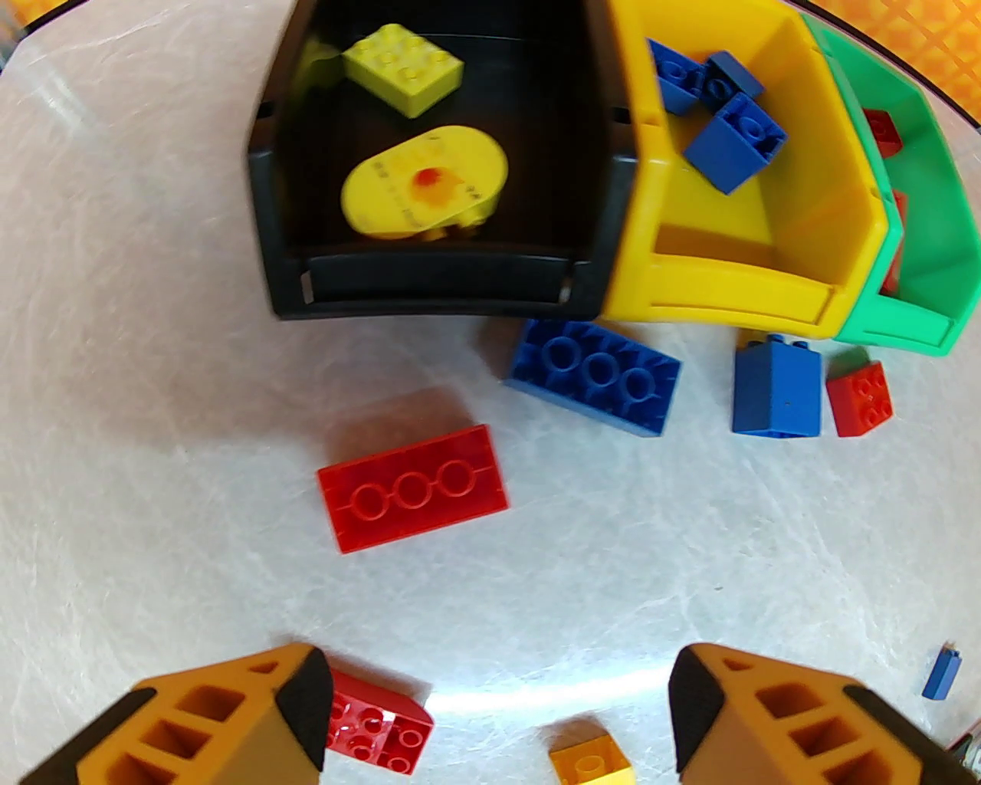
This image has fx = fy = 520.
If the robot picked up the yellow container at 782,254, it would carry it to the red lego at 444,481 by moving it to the left in the frame.
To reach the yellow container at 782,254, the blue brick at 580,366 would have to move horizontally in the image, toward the right.
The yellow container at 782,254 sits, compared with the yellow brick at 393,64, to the right in the photo.
